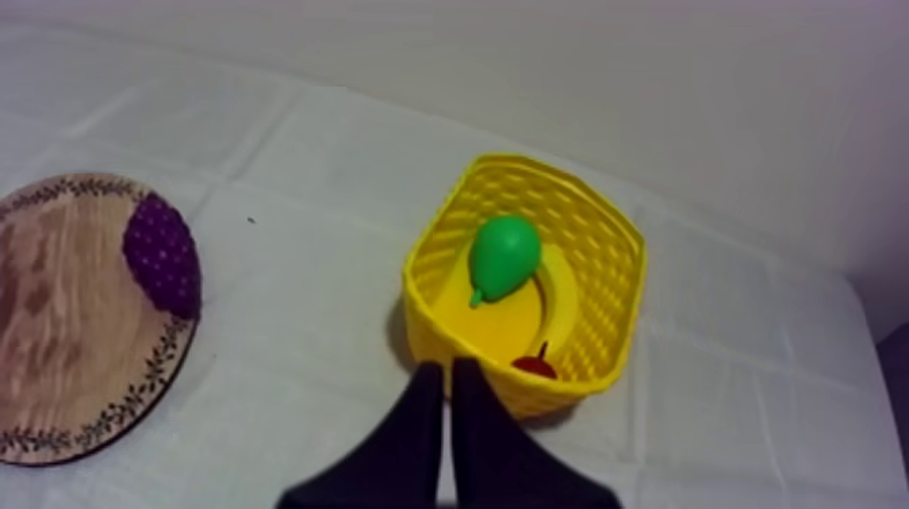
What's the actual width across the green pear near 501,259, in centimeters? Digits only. 6.4
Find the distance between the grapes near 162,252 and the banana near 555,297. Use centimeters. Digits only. 34.3
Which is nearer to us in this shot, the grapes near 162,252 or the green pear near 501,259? grapes
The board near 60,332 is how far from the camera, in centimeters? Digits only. 34.5
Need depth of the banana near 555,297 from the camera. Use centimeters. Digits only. 48.1
